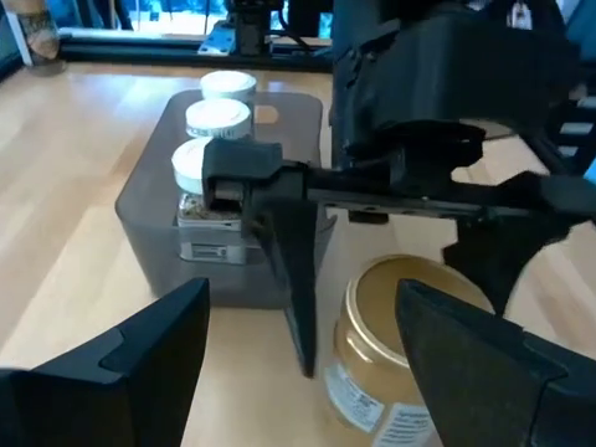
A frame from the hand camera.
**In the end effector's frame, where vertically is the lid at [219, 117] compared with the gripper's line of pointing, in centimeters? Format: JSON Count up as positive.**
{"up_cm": 3.3}

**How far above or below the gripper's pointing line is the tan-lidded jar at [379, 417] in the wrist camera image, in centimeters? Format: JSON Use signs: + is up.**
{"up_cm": -7.7}

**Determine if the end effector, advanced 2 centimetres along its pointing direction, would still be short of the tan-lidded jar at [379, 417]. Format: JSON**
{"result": true}

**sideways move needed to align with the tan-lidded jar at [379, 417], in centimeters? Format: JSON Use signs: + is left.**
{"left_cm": -4.2}

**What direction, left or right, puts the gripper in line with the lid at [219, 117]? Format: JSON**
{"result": "left"}

